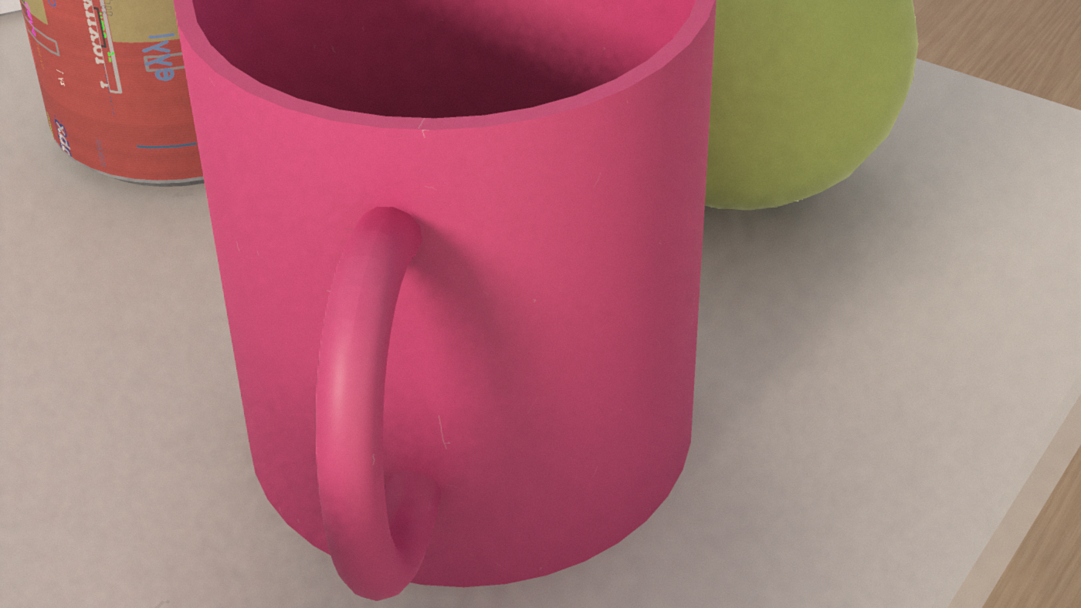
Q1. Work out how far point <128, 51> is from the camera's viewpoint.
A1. 0.394 m

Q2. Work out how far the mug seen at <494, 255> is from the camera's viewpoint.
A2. 0.278 m

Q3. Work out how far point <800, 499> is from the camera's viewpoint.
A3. 0.344 m

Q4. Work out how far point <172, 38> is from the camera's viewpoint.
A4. 0.393 m

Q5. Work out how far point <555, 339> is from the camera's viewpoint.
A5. 0.294 m

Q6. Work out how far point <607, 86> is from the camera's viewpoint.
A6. 0.270 m

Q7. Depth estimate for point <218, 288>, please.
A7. 0.395 m

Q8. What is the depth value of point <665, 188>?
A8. 0.291 m

